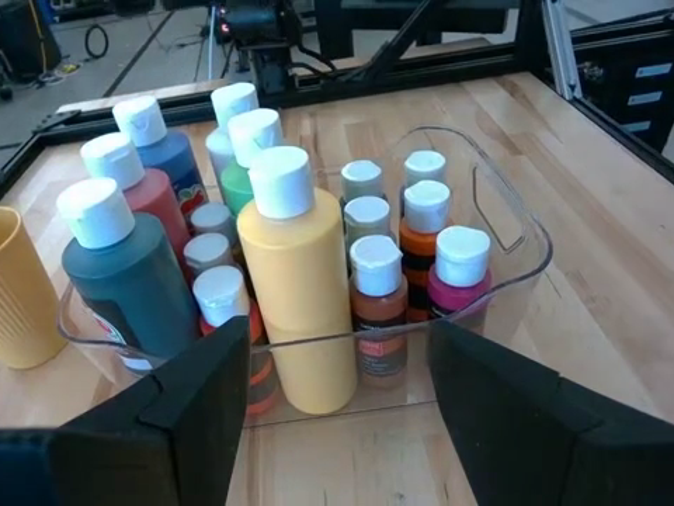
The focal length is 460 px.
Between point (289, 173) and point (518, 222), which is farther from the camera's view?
point (518, 222)

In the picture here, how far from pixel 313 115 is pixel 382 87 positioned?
0.115 m

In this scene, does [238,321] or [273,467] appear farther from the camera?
[273,467]

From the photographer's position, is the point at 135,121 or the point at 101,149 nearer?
the point at 101,149

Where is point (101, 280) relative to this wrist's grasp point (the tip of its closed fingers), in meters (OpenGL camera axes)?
(-0.106, 0.008, -0.085)

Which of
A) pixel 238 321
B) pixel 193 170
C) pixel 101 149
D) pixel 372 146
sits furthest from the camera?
pixel 372 146

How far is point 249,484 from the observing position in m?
0.255

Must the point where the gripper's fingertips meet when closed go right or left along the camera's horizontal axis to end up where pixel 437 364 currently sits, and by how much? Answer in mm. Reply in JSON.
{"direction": "right", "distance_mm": 21}

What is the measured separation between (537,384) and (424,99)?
0.617 m

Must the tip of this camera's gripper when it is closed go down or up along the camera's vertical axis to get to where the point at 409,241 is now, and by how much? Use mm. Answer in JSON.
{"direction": "up", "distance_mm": 27}

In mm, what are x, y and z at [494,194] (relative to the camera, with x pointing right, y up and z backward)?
(97, 36, -289)

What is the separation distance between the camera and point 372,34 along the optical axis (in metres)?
0.924

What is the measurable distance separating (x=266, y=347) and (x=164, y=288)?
0.057m

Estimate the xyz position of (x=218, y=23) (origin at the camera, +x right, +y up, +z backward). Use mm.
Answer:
(-162, 313, -607)

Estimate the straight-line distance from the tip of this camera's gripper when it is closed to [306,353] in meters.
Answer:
0.125

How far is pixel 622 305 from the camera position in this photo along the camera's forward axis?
1.091 ft

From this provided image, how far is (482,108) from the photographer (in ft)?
1.958

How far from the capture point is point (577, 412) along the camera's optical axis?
65mm

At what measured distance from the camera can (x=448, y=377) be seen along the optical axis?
0.316ft

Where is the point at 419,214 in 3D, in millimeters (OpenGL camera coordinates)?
(48, 23, -276)

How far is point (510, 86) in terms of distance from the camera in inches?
25.20

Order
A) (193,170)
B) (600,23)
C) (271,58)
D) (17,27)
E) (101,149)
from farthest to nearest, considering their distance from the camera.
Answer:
1. (17,27)
2. (600,23)
3. (271,58)
4. (193,170)
5. (101,149)

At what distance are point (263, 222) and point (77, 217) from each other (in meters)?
0.080

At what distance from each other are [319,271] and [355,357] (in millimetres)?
63

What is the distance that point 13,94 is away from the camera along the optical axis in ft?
11.340

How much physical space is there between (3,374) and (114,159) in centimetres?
22.6

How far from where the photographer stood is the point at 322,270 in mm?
210
